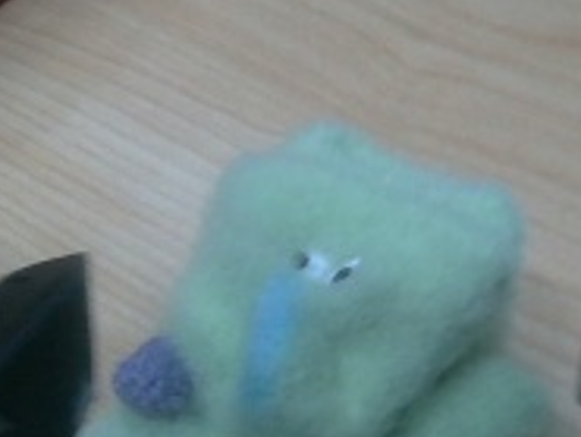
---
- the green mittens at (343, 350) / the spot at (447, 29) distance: 15.8 cm
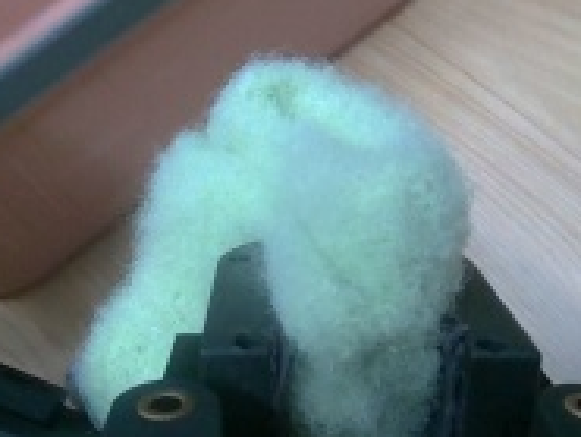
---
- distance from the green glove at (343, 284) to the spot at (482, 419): 2.2 cm
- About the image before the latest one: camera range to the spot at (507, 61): 24.0 cm
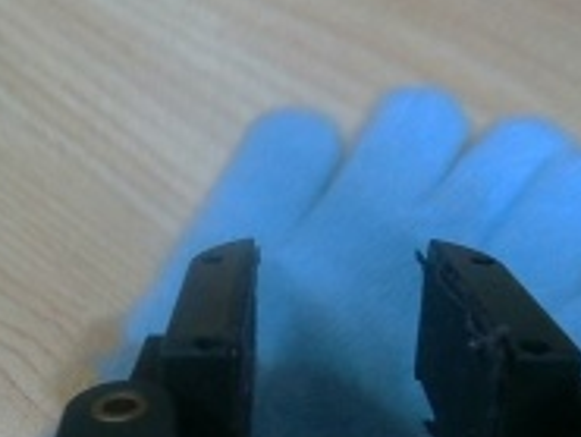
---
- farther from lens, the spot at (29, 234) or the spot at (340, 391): The spot at (29, 234)
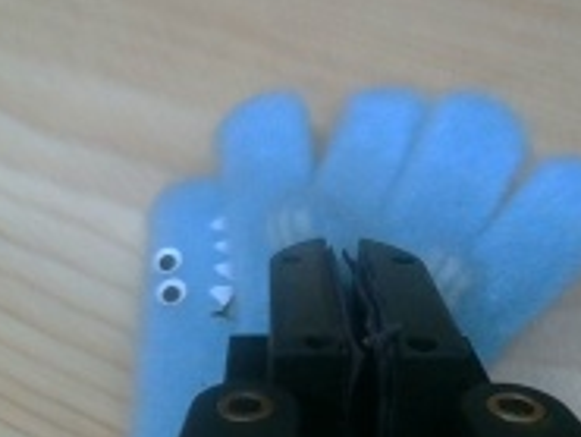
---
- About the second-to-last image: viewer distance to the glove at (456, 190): 12.6 cm
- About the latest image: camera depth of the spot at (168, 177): 15.7 cm
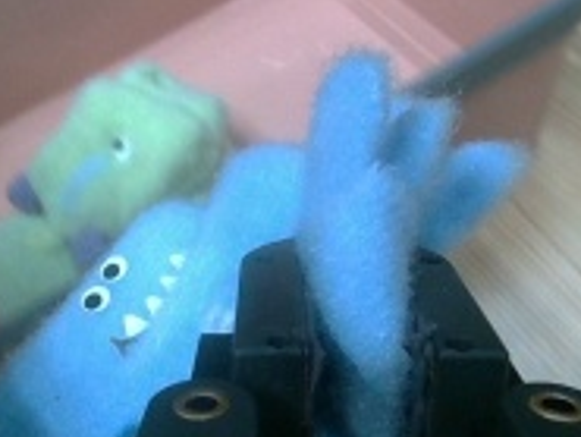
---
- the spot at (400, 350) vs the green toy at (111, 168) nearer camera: The spot at (400, 350)
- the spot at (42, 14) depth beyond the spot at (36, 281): 5.3 cm
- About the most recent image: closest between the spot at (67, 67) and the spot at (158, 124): The spot at (158, 124)
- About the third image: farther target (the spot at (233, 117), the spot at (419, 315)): The spot at (233, 117)
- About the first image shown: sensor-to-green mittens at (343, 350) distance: 13.2 cm
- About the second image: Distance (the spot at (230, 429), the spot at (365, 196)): 3.1 cm
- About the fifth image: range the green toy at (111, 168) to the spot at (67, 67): 11.0 cm
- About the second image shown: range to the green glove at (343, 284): 7.9 cm
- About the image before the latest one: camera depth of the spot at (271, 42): 17.9 cm
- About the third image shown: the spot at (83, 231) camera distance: 14.0 cm
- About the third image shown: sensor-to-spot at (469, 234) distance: 11.9 cm
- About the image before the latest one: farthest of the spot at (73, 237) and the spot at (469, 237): The spot at (73, 237)
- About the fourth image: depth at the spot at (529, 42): 17.9 cm
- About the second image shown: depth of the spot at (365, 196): 8.2 cm
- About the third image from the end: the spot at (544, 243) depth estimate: 11.3 cm
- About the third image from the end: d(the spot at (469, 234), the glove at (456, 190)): 1.1 cm
